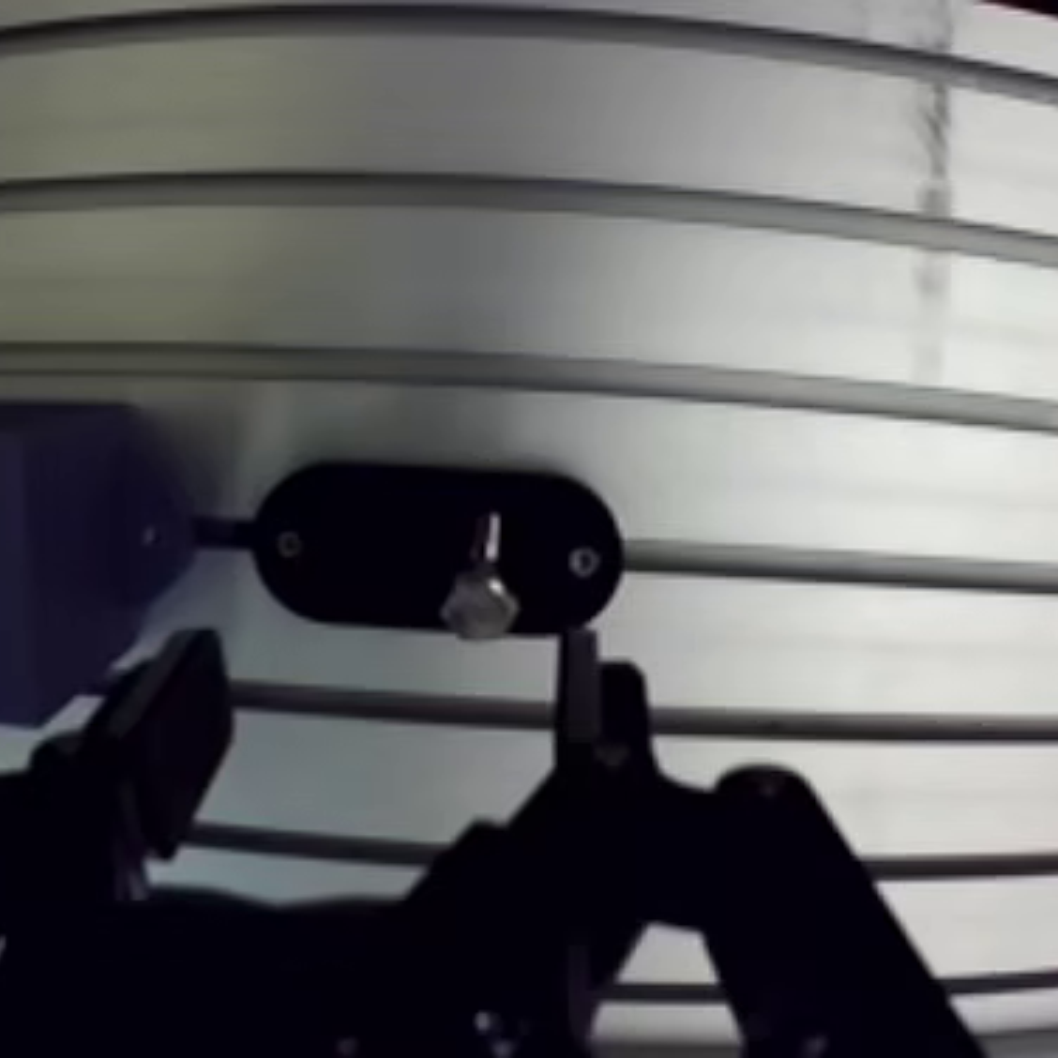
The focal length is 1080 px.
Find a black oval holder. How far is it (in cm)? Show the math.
Pixel: (364, 530)
Edges: (428, 627), (435, 467)
Apparent size = √((435 - 428)² + (627 - 467)²) = 160 px
Actual size ≈ 4.4 cm
Distance = focal length × actual size / apparent size = 1080 × 4.4 / 160 = 29.7 cm
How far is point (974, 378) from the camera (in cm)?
29.8
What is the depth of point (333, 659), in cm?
31.4
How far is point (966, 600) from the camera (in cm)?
31.4
